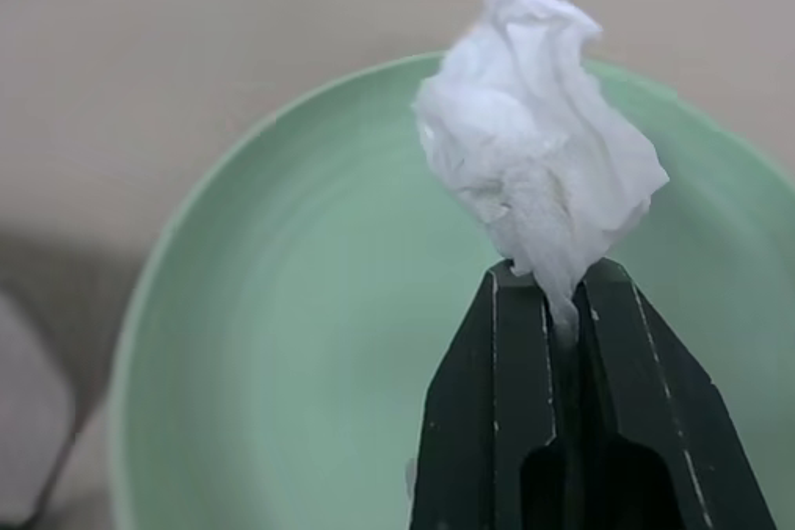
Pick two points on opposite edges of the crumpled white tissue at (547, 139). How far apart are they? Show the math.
True size ≈ 2.8 cm
Edge pixels: (466, 206), (603, 94)
Apparent size = √((603 - 466)² + (206 - 94)²) = 177 px
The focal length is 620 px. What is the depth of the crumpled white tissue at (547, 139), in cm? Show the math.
Distance from the camera = focal length × true size / apparent size = 620 × 2.8 / 177 = 9.8 cm
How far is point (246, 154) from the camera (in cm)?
16.3
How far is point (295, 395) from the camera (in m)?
0.146
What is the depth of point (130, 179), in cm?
16.4
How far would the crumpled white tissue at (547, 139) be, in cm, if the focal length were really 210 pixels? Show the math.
Distance from the camera = focal length × true size / apparent size = 210 × 2.8 / 177 = 3.3 cm
